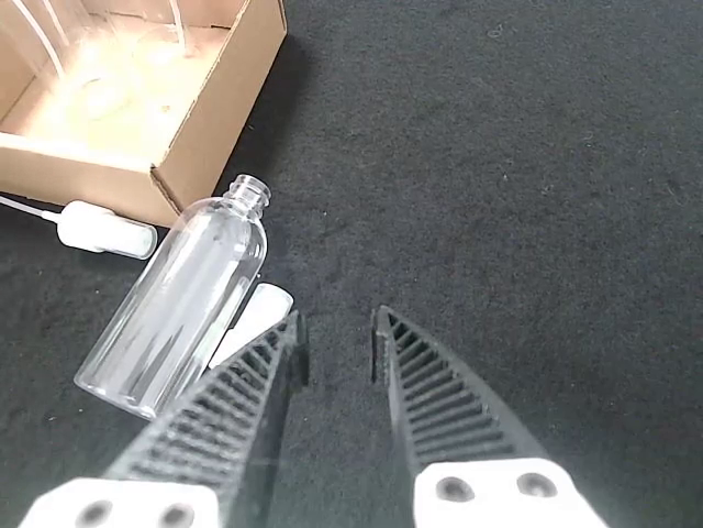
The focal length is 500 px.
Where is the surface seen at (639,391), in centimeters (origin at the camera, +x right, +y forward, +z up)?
(10.9, 18.6, -4.9)

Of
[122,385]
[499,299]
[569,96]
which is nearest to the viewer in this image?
[122,385]

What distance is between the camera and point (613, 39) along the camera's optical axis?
0.262 meters

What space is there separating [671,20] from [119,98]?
0.298m

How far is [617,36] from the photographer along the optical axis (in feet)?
0.862

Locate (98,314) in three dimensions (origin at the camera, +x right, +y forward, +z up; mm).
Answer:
(-110, 222, -25)

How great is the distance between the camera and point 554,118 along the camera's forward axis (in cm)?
24.4

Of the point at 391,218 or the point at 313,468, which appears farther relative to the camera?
the point at 391,218

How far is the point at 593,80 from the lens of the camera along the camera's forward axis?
251 millimetres

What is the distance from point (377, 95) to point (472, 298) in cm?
12.1

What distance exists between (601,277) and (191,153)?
0.584 feet

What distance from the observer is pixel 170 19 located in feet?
0.929

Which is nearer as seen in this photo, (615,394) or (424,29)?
(615,394)

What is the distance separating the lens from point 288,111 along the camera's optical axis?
26.3 centimetres

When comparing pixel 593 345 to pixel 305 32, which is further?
pixel 305 32

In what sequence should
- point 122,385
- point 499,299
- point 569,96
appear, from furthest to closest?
point 569,96, point 499,299, point 122,385

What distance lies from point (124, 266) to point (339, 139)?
12.0 cm

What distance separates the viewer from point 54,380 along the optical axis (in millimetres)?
211

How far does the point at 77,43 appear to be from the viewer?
27.9cm

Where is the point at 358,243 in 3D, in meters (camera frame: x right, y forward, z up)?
(0.006, 0.225, 0.006)

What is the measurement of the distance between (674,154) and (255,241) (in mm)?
194

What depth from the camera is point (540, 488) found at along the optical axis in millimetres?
75

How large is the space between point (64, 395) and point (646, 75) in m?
0.308
